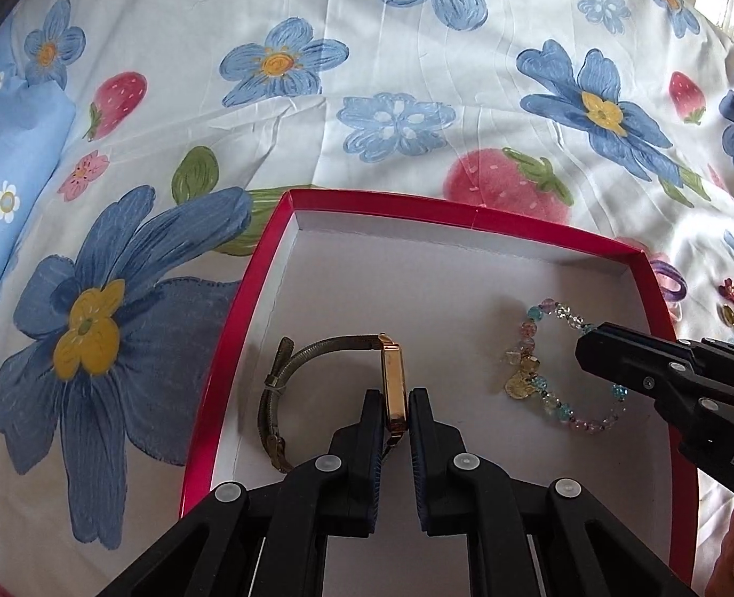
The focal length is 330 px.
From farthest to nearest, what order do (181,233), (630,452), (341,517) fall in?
(181,233)
(630,452)
(341,517)

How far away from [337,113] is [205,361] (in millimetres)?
252

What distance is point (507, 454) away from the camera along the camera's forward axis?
0.384 ft

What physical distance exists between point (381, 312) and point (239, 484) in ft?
0.33

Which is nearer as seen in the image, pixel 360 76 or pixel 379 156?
pixel 379 156

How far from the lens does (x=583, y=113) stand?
1.049 feet

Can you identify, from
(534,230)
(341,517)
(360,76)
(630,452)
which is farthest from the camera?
(360,76)

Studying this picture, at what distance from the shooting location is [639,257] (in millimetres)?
148

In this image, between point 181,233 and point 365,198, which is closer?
point 365,198

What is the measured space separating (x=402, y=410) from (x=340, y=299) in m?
0.07

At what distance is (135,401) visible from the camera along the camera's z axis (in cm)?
13.6

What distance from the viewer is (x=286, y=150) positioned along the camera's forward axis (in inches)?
10.31

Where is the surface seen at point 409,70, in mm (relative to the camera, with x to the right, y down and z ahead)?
(43, -265, 312)

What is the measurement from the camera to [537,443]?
11.8 centimetres

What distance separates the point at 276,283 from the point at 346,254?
3.9 cm

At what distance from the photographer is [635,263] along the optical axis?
151 mm

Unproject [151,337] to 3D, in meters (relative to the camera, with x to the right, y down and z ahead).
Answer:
(-0.121, 0.020, 0.154)

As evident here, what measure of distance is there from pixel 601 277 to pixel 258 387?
195 mm

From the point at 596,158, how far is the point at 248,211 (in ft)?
1.10

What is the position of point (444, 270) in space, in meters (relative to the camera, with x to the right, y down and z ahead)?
(0.040, -0.015, 0.166)

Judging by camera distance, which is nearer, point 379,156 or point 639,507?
point 639,507

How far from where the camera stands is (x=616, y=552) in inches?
1.45

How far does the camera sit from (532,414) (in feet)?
0.41
